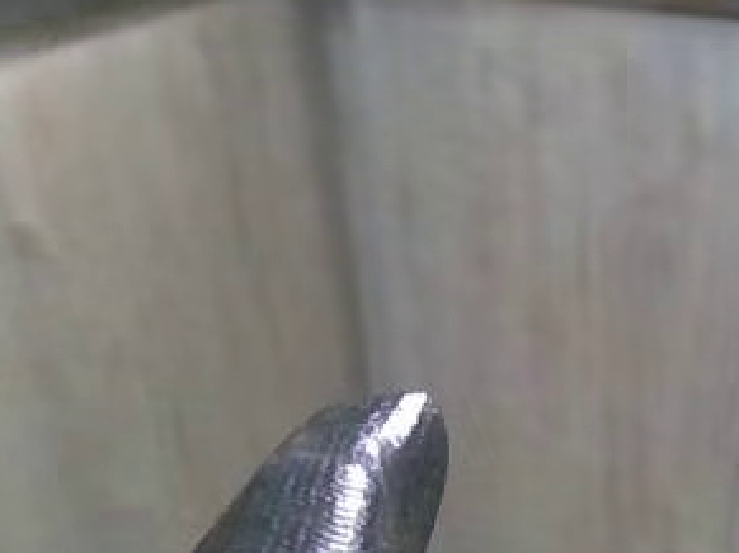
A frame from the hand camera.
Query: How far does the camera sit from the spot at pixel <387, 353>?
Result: roughly 982 mm
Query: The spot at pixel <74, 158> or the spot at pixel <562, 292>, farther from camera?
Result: the spot at pixel <562, 292>
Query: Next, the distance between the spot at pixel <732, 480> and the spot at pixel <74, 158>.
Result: roughly 545 mm
